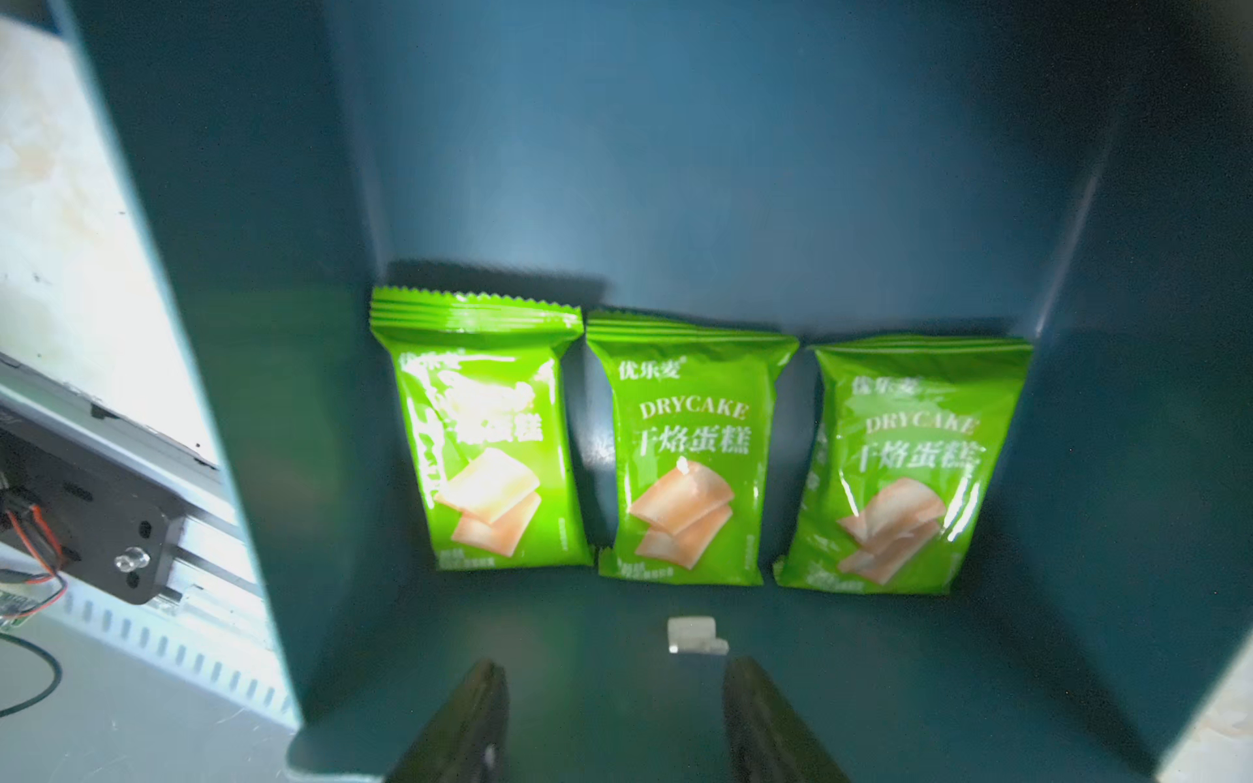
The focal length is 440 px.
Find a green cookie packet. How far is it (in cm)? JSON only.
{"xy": [476, 349], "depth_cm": 14.7}
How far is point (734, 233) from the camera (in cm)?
14.9
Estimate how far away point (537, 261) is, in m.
0.154
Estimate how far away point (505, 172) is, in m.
0.144
